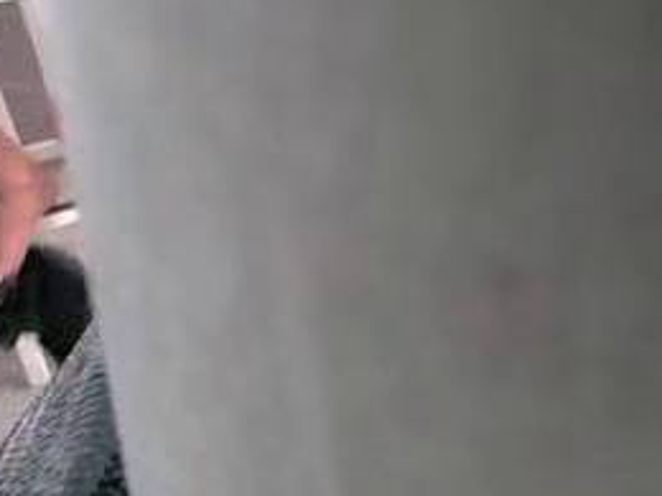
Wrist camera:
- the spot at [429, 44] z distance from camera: 1.8 inches
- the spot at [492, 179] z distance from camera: 1.9 inches
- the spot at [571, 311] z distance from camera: 2.0 inches
